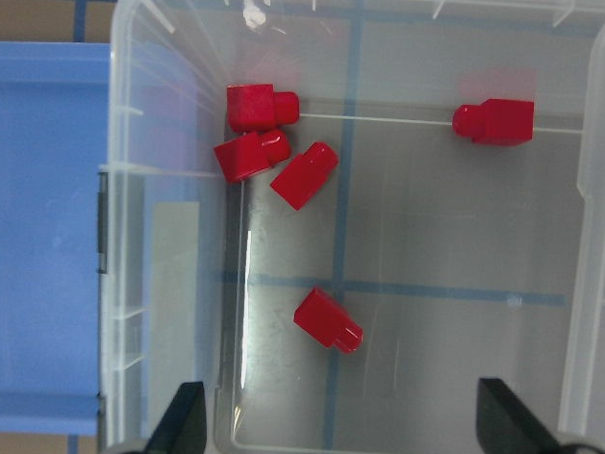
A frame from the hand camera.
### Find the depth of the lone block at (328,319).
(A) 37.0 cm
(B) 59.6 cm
A

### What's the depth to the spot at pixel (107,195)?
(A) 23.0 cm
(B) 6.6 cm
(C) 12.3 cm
A

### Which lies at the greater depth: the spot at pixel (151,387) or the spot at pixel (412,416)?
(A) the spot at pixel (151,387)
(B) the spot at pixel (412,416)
B

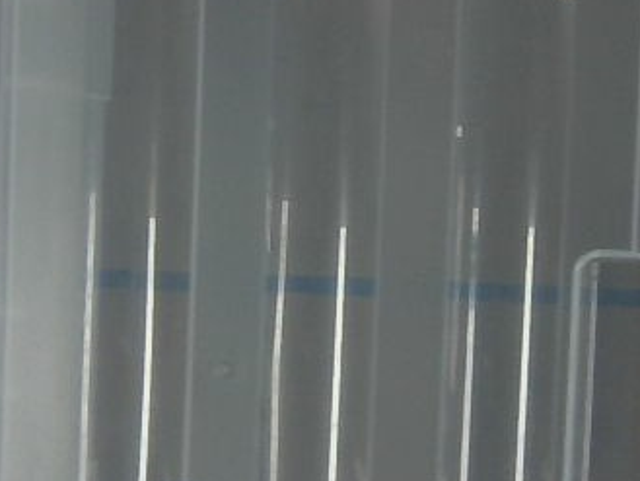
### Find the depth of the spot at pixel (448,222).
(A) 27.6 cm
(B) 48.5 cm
B

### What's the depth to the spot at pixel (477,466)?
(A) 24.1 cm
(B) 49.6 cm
B

